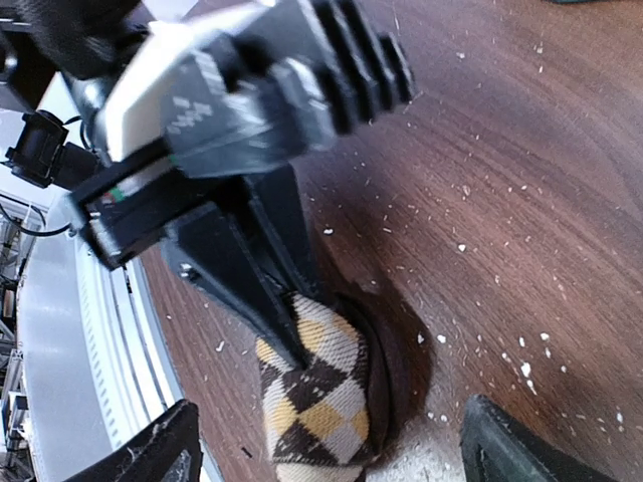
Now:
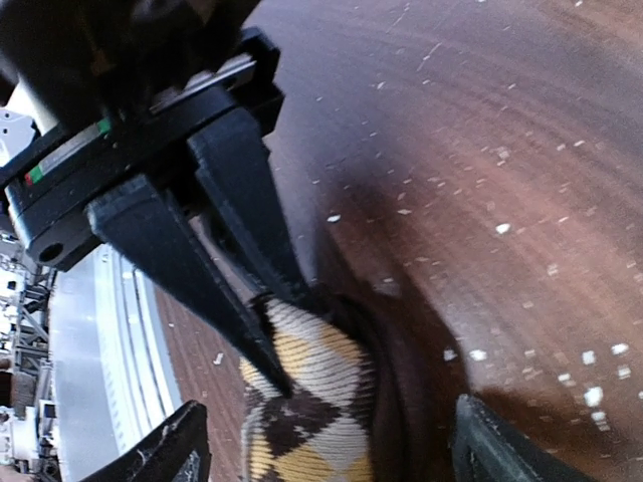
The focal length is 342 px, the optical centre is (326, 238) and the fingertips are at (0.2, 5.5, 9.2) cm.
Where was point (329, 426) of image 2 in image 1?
[339, 386]
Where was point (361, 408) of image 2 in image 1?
[360, 373]
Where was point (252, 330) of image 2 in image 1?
[282, 317]
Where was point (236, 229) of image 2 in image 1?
[275, 243]
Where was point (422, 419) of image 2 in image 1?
[403, 383]
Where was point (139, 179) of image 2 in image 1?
[209, 204]
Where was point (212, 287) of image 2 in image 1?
[257, 285]
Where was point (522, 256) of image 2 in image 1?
[476, 268]
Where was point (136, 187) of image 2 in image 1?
[206, 210]
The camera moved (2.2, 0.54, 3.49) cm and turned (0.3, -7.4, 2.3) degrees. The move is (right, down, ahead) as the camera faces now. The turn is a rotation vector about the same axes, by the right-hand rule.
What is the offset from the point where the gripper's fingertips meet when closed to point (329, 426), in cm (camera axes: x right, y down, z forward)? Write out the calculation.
Same point in image 1: (339, 386)
Lens distortion: large, but it mostly cancels out here
Without the rotation = (339, 386) rotated by (-0.3, 7.4, -2.3) degrees = (390, 389)
Shift in x = 390 - 329 = 61 px
Pixels from centre = 390 - 326 = 64 px
Depth = (focal length · move right - pixels from centre · move ahead) / shift = (342 · 2.2 - 64 · 3.49) / 61 = (752.4 - 223.36) / 61 = 529.04 / 61 = 8.7 cm
Right of the camera ≈ 0.1 cm
Down from the camera ≈ 5.3 cm
Offset = (right, down, depth) - fingertips = (0.1, 5.3, 8.7) - (0.2, 5.5, 9.2) = (-0.1, -0.2, -0.5) cm
Between the fingers? yes
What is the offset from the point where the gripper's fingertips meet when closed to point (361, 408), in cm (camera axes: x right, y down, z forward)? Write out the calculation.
Same point in image 1: (360, 373)
Lens distortion: large, but it mostly cancels out here
Without the rotation = (360, 373) rotated by (-0.3, 7.4, -2.3) degrees = (411, 376)
Shift in x = 411 - 361 = 50 px
Pixels from centre = 411 - 326 = 85 px
Depth = (focal length · move right - pixels from centre · move ahead) / shift = (342 · 2.2 - 85 · 3.49) / 50 = (752.4 - 296.65) / 50 = 455.75 / 50 = 9.1 cm
Right of the camera ≈ 1.0 cm
Down from the camera ≈ 5.0 cm
Offset = (right, down, depth) - fingertips = (1.0, 5.0, 9.1) - (0.2, 5.5, 9.2) = (0.8, -0.5, -0.1) cm
Between the fingers? yes
